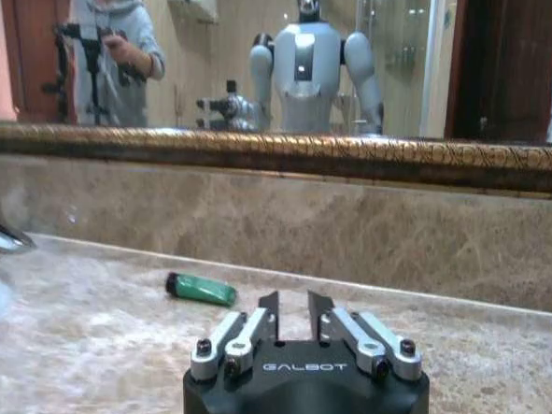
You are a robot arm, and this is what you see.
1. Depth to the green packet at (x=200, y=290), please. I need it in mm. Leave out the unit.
432
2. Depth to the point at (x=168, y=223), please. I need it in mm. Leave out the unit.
569
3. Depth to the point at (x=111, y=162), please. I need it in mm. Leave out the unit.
586
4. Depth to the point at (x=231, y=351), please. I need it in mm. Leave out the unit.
125
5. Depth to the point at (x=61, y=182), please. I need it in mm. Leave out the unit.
622
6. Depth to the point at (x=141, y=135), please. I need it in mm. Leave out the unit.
542
